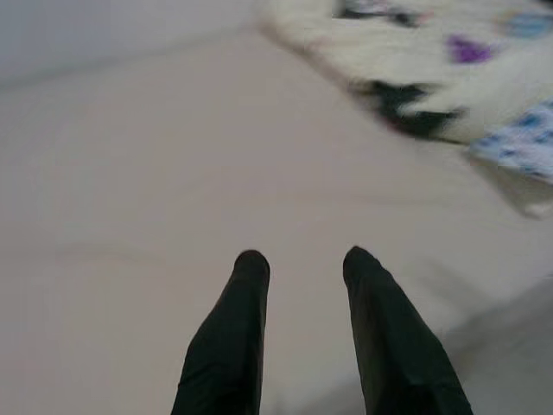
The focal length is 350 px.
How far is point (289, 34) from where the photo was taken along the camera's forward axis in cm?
77.5

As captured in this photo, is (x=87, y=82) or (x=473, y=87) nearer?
(x=473, y=87)

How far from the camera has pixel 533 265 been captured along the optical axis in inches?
16.52

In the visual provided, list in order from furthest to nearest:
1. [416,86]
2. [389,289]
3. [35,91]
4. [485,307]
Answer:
[35,91] > [416,86] > [485,307] > [389,289]

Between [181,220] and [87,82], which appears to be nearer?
[181,220]

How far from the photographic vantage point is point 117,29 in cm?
80.3

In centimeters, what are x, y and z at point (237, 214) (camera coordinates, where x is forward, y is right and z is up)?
(49.2, -6.1, -1.3)

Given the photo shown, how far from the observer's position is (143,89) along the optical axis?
0.75 m

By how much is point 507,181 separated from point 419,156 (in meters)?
0.12

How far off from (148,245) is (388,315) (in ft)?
1.46

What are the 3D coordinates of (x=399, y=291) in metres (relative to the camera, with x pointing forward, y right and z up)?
(0.079, 0.027, -0.019)

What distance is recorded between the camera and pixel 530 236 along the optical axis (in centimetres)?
44.4

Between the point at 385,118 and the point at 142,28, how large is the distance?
2.010 feet

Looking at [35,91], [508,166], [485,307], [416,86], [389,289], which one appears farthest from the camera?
[35,91]

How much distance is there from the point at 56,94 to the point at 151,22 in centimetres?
26.8

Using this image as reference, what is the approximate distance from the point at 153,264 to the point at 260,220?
150 mm

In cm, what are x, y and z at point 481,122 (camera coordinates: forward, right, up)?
(51.5, 29.4, 12.2)

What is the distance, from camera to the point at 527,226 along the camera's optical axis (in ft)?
1.48

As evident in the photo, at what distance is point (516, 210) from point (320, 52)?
0.46 m

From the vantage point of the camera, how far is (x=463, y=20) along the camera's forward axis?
30.24 inches

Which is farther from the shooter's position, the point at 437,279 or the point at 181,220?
the point at 181,220

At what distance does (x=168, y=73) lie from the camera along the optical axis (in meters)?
0.77

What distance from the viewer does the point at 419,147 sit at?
21.81 inches
